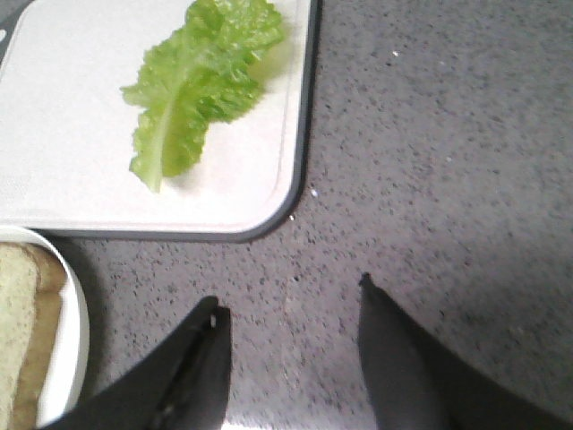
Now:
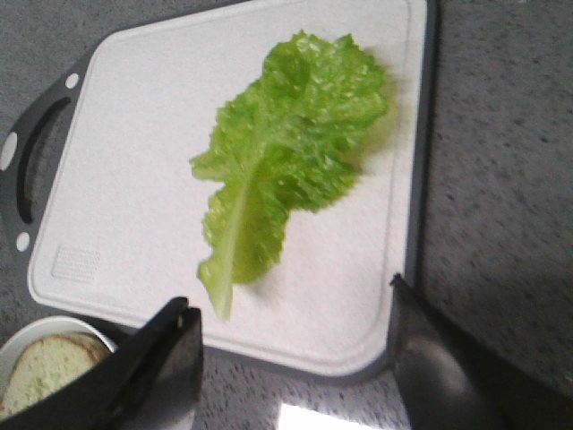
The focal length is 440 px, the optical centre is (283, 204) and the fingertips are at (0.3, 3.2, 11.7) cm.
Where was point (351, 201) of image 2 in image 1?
[256, 112]
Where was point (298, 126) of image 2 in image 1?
[215, 52]
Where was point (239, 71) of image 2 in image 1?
[164, 23]
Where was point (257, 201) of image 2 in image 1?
[181, 115]
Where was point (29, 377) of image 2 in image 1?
out of view
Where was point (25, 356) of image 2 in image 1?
out of view
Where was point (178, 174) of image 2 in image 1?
[108, 105]
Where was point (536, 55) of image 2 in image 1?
[386, 11]
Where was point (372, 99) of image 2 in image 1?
[271, 33]
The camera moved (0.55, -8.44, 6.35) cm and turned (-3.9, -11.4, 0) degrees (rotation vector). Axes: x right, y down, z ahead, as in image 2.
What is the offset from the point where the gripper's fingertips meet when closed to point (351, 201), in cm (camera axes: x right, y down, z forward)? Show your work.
In image 1: (256, 112)
Lens distortion: small
With the camera's turn undone = (256, 112) rotated by (3.9, 11.4, 0) degrees = (344, 79)
Parallax in y = 79 - 201 = -122 px
Pixels from centre = 79 - 204 = -125 px
Depth = (focal length * move down - pixels from centre * move ahead) / parallax = (440 * (-8.44) - (-125) * 6.35) / (-122) = (-3713.6 - (-793.75)) / (-122) = -2919.85 / (-122) = 23.9 cm
Right of the camera = (x - centre x) * depth / focal length = (351 - 283) * 23.9 / 440 = 3.7 cm
Down from the camera = (y - centre y) * depth / focal length = (201 - 204) * 23.9 / 440 = -0.2 cm
Offset = (right, down, depth) - fingertips = (3.7, -0.2, 23.9) - (0.3, 3.2, 11.7) = (3.4, -3.4, 12.2) cm
Would the fingertips close on that exact spot? no
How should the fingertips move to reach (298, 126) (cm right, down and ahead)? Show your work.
In image 1: (215, 52)
Lens distortion: small
With the camera's turn undone = (215, 52) rotated by (3.9, 11.4, 0) degrees = (303, 19)
Parallax in y = 19 - 126 = -107 px
Pixels from centre = 19 - 204 = -185 px
Depth = (focal length * move down - pixels from centre * move ahead) / parallax = (440 * (-8.44) - (-185) * 6.35) / (-107) = (-3713.6 - (-1174.75)) / (-107) = -2538.85 / (-107) = 23.7 cm
Right of the camera = (x - centre x) * depth / focal length = (298 - 283) * 23.7 / 440 = 0.8 cm
Down from the camera = (y - centre y) * depth / focal length = (126 - 204) * 23.7 / 440 = -4.2 cm
Offset = (right, down, depth) - fingertips = (0.8, -4.2, 23.7) - (0.3, 3.2, 11.7) = (0.5, -7.4, 12.0) cm
Would the fingertips close on that exact spot? no
